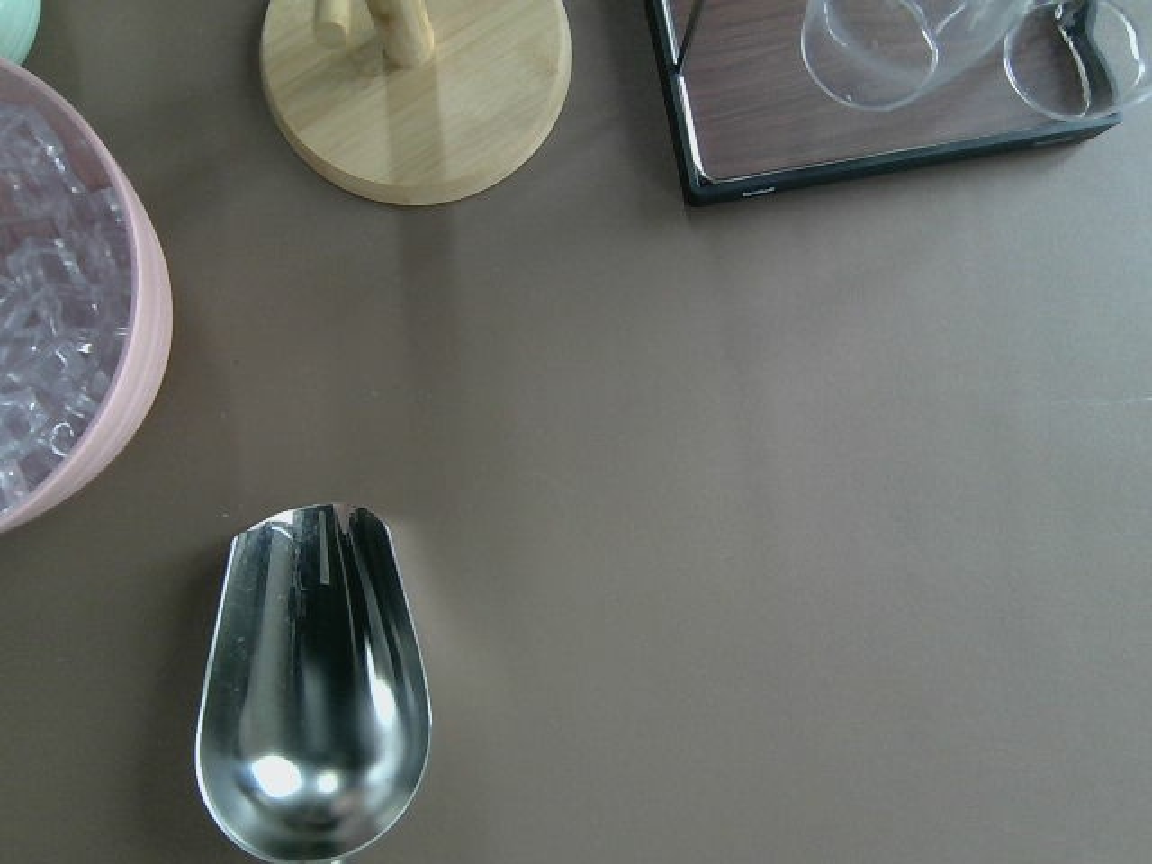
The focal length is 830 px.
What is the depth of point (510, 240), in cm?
41.1
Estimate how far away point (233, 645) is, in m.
0.36
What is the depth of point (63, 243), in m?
0.36
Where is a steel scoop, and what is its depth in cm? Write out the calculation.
Location: (314, 733)
Opposite edges: (206, 683), (425, 683)
Size in pixels = 425 − 206 = 219 px
Actual size ≈ 9.4 cm
Depth = focal length × actual size / size in pixels = 830 × 9.4 / 219 = 35.6 cm
